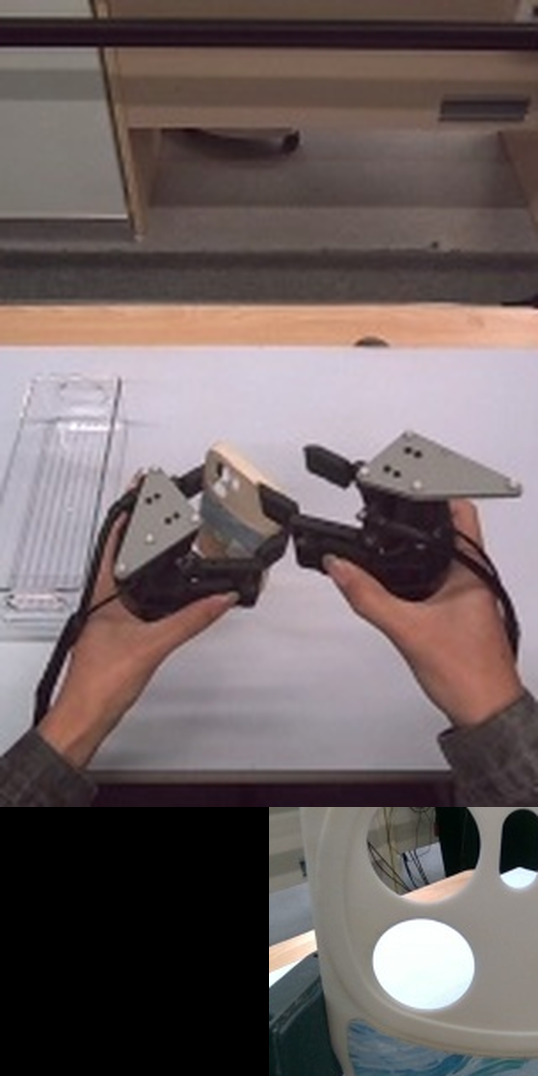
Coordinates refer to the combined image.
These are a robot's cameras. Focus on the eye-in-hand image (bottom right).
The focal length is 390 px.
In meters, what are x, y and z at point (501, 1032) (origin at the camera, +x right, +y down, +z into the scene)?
(0.018, 0.017, 0.068)

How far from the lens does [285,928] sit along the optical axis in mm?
1967

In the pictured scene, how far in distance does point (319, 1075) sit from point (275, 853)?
1471 millimetres

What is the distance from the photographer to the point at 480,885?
63 mm

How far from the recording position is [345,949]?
0.070m

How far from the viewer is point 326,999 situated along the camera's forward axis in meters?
0.077

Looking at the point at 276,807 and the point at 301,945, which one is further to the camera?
the point at 276,807

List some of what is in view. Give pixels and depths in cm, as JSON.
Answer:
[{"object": "case", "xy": [530, 945], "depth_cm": 6.4}]

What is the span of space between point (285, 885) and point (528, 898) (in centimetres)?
153.4

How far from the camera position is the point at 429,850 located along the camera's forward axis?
182.6cm

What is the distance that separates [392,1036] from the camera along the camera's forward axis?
0.240 ft

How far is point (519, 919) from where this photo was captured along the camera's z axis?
2.48 inches

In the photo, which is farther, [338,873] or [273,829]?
[273,829]

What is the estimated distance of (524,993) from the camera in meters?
0.066

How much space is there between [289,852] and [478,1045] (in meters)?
1.502

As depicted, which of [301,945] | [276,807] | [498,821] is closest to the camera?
[498,821]

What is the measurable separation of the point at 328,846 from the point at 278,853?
4.865 ft

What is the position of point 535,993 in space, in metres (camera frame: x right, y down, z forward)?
(0.023, 0.009, 0.065)
